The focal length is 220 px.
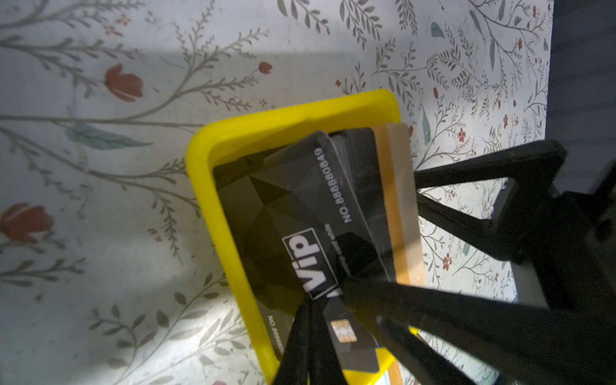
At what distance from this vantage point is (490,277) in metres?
0.305

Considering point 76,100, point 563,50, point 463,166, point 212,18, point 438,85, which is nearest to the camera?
point 76,100

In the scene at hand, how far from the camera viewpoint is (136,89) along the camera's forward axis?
8.2 cm

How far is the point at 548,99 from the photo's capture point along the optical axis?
419 mm

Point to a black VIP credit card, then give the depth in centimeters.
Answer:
(300,213), 8.3 centimeters

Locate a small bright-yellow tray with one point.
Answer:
(206, 186)

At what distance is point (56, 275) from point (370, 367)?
4.94 inches

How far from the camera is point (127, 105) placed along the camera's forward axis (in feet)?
0.266

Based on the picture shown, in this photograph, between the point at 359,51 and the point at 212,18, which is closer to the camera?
the point at 212,18

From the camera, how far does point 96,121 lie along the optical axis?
0.252ft

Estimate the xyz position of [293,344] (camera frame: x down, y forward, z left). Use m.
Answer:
(0.046, 0.070, 0.005)

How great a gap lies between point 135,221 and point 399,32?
0.652ft

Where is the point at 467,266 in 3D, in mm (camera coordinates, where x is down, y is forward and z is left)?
(84, 262, -194)

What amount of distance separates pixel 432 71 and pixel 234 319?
23.1 cm

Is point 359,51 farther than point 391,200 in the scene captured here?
Yes

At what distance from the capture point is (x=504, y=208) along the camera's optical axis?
122mm

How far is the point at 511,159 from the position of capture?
11.1cm

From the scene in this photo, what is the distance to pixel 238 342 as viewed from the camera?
0.367 ft

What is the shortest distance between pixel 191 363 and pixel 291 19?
167 millimetres
